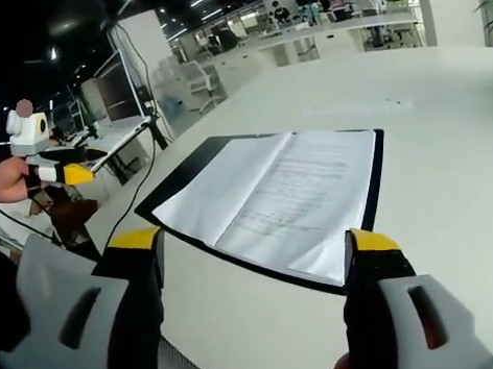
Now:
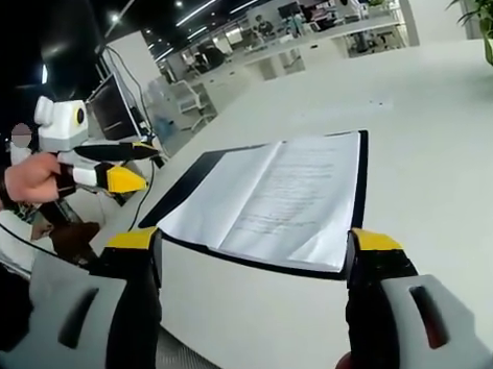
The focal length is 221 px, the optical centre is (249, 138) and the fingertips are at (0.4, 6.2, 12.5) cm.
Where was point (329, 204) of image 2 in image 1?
[338, 209]
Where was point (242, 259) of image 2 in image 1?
[240, 260]
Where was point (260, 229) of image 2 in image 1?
[261, 229]
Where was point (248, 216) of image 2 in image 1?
[249, 213]
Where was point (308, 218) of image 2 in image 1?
[314, 222]
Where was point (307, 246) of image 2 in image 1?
[311, 255]
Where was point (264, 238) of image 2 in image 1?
[265, 239]
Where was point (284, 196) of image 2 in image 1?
[290, 194]
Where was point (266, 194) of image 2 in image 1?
[270, 190]
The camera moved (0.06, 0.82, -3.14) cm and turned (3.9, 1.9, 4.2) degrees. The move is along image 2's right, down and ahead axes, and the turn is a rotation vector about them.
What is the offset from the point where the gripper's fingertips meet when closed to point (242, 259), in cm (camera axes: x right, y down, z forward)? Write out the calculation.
Same point in image 1: (240, 260)
Lens distortion: significant, but it mostly cancels in the depth
Without the rotation = (240, 260) rotated by (-3.9, -1.9, -4.2) degrees = (242, 281)
Shift in y = 281 - 259 = 22 px
Pixels from centre = 281 - 138 = 143 px
Depth = (focal length × move down - pixels from centre × move ahead) / shift = (221 × 0.82 - 143 × (-3.14)) / 22 = (181.22 - (-449.02)) / 22 = 630.24 / 22 = 28.6 cm
Right of the camera ≈ -1.0 cm
Down from the camera ≈ 17.5 cm
Offset = (right, down, depth) - fingertips = (-1.0, 17.5, 28.6) - (0.4, 6.2, 12.5) = (-1.4, 11.3, 16.1) cm
If I closed now, would that point be between the fingertips? no
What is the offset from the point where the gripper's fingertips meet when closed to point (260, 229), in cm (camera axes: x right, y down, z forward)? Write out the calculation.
Same point in image 1: (261, 229)
Lens distortion: small
Without the rotation = (261, 229) rotated by (-3.9, -1.9, -4.2) degrees = (261, 246)
Shift in y = 246 - 229 = 17 px
Pixels from centre = 246 - 138 = 108 px
Depth = (focal length × move down - pixels from centre × move ahead) / shift = (221 × 0.82 - 108 × (-3.14)) / 17 = (181.22 - (-339.12)) / 17 = 520.34 / 17 = 30.6 cm
Right of the camera ≈ 1.6 cm
Down from the camera ≈ 13.5 cm
Offset = (right, down, depth) - fingertips = (1.6, 13.5, 30.6) - (0.4, 6.2, 12.5) = (1.2, 7.3, 18.1) cm
If I closed now, would that point be between the fingertips? no
